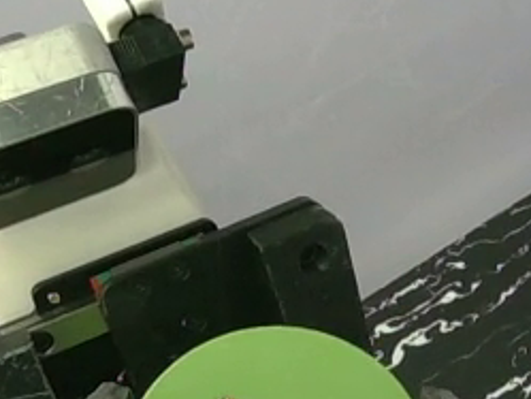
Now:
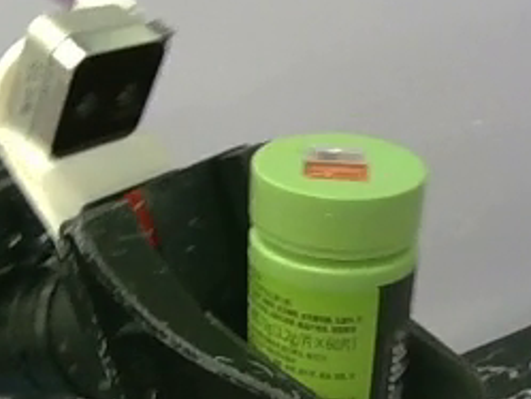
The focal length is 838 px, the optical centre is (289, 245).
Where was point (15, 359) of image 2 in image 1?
moved
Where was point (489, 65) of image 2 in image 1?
out of view
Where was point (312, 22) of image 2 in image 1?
out of view
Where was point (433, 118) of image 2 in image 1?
out of view
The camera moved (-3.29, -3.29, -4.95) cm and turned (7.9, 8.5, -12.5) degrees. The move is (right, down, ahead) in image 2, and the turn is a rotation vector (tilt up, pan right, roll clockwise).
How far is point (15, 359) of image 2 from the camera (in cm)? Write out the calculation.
Same point in image 1: it moved, so can't triangulate
Depth by eye ≈ 31.5 cm
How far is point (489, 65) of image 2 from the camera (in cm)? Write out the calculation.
Same point in image 1: out of view, so can't triangulate
Depth by eye ≈ 96.4 cm
